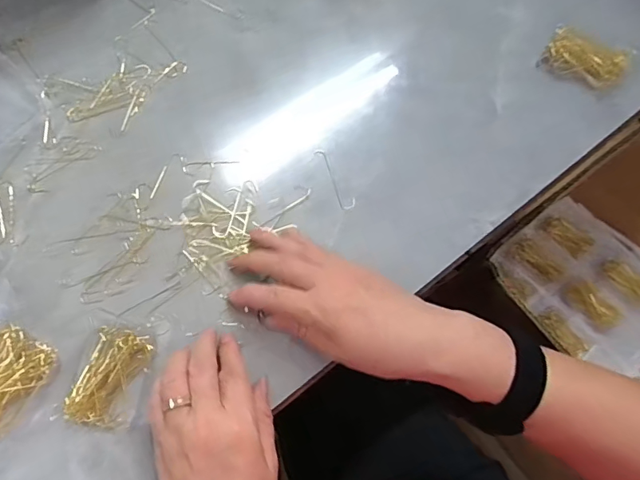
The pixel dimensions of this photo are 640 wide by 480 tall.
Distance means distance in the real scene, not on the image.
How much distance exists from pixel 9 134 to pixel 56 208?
0.283 ft

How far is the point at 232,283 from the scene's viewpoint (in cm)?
37.6

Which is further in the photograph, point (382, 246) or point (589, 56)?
point (589, 56)

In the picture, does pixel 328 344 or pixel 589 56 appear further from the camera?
pixel 589 56

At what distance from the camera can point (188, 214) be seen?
1.276 ft

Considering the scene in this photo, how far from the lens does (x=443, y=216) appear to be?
0.435 meters

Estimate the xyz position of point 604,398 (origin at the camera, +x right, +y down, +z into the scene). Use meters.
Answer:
(0.178, 0.101, 0.333)

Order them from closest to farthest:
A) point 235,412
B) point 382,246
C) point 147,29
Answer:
point 235,412, point 382,246, point 147,29

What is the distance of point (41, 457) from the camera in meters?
0.308

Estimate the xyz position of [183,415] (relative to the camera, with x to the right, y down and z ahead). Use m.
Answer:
(-0.087, 0.111, 0.294)

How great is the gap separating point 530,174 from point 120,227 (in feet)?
1.214

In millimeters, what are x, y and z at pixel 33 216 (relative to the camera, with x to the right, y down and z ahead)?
(-243, -20, 372)

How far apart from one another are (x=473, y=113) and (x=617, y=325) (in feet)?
1.511

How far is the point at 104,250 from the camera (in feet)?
1.207

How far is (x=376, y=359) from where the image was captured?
1.085 ft

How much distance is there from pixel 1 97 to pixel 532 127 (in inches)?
19.58

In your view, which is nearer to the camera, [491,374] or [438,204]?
[491,374]

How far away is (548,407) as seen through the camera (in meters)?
0.332

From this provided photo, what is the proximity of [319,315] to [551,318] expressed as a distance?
53.8cm

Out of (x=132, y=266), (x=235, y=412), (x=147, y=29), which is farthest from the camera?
(x=147, y=29)

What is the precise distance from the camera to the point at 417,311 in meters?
0.345

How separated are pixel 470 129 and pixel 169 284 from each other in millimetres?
313

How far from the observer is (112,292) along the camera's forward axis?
0.357 m
